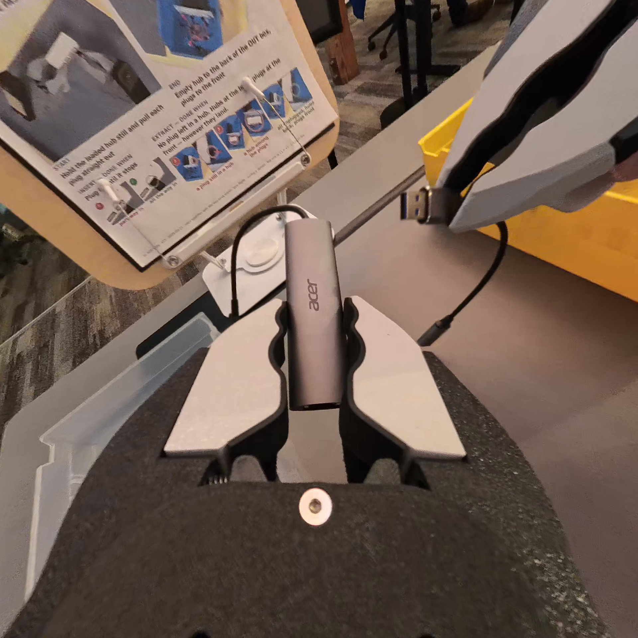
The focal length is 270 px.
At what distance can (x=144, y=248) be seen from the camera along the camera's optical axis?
0.29 m

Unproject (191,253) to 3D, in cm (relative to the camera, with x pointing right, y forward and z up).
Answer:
(-14.3, 30.1, 7.4)

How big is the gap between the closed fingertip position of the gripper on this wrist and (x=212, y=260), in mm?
324

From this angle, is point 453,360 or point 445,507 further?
point 453,360

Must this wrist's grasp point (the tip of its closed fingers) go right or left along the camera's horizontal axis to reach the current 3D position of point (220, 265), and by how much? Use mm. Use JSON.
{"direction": "left", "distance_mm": 167}

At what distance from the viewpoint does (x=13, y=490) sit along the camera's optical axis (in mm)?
393

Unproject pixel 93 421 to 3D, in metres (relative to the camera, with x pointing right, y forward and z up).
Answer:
(-0.251, 0.298, -0.114)

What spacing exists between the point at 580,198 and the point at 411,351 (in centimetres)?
11.1

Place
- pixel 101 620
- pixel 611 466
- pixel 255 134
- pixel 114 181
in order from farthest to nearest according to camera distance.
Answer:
pixel 255 134
pixel 114 181
pixel 611 466
pixel 101 620

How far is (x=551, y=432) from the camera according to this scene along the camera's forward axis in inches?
8.85

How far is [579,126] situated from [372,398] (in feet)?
0.38

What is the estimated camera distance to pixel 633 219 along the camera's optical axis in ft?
0.66

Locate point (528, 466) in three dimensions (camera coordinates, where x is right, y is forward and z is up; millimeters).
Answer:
(47, 60, -33)

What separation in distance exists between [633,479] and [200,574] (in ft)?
0.99

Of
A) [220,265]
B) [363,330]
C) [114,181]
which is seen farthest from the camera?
[220,265]

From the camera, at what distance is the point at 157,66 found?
248mm

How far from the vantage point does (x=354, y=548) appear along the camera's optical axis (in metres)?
0.04

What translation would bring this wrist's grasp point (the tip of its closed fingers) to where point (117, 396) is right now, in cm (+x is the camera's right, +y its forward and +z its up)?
(-22.2, 15.2, -9.5)

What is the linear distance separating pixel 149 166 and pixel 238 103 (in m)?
0.11

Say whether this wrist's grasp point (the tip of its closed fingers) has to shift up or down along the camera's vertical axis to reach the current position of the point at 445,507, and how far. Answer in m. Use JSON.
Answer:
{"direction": "down", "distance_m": 0.043}

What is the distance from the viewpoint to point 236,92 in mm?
277

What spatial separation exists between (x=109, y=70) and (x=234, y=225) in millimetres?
160

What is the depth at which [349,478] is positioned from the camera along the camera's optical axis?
25.7 centimetres

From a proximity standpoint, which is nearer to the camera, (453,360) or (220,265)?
(453,360)

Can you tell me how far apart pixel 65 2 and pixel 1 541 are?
0.61 m

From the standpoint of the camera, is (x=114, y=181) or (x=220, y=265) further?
(x=220, y=265)

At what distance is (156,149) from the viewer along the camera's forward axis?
0.27 meters
